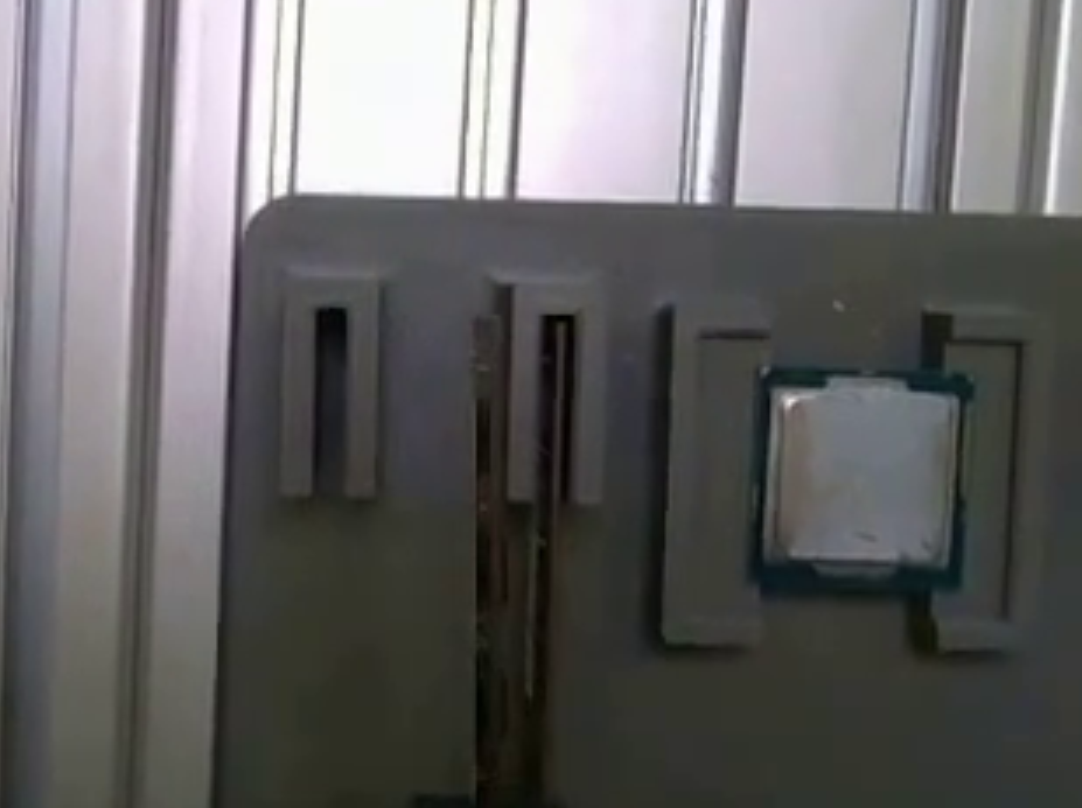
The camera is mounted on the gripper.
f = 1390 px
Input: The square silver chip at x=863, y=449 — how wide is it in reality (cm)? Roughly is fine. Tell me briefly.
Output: For the square silver chip at x=863, y=449, the width is 3 centimeters.
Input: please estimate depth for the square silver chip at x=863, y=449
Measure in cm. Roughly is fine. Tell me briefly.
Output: In camera coordinates, the square silver chip at x=863, y=449 has a depth of 23 centimeters.
